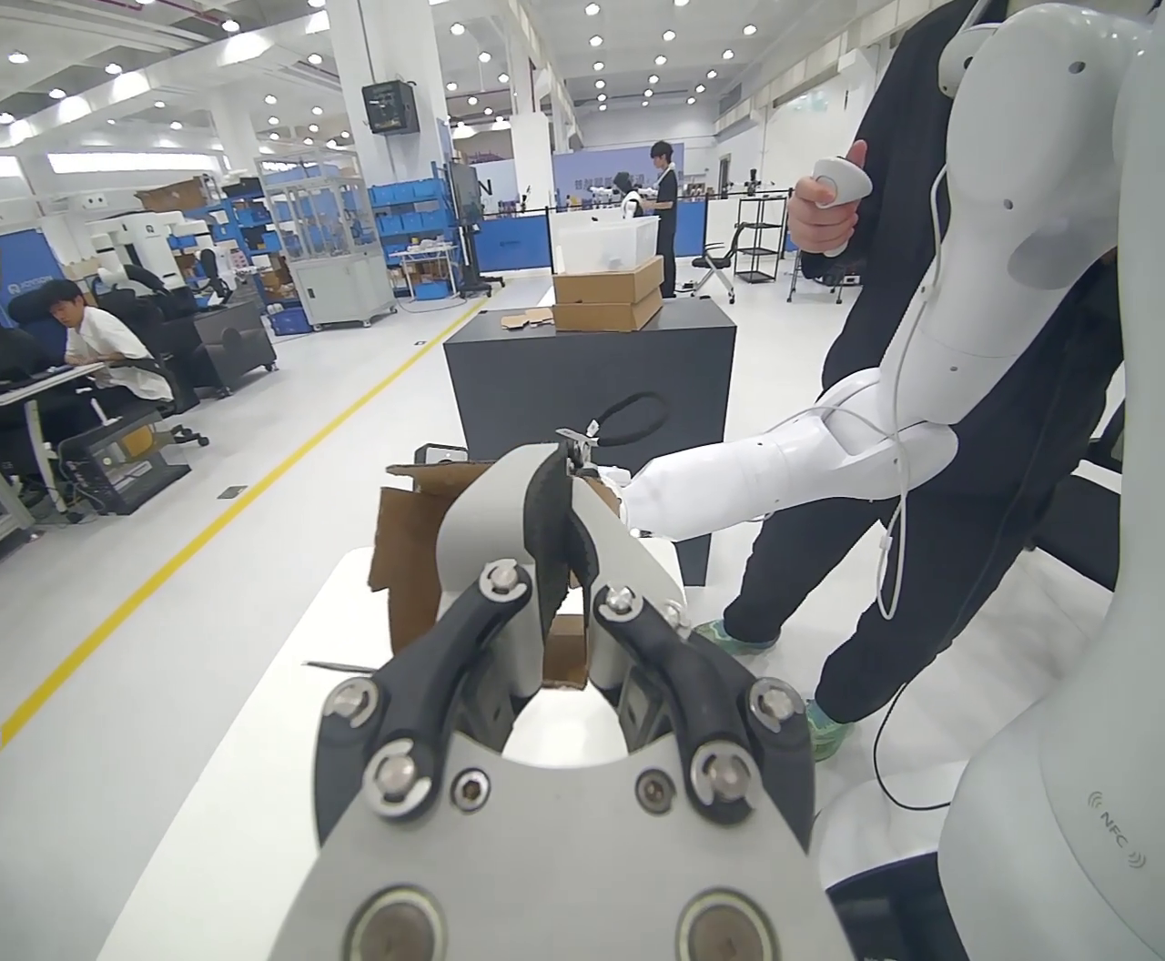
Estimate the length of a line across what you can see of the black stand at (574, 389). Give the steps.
Actual span ≈ 71.1 cm
Edge pixels: (456, 398), (730, 379)
Span in the image = sqrt((730 - 456)^2 + (398 - 379)^2) = 275 px
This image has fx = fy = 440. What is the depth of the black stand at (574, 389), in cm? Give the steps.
Depth = focal length * actual span / span in the image = 440 * 71.1 / 275 = 113.8 cm
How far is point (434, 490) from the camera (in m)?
0.17
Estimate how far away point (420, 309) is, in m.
5.61
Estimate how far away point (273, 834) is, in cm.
42.4
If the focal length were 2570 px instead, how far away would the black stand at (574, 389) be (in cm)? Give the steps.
Depth = focal length * actual span / span in the image = 2570 * 71.1 / 275 = 664.5 cm
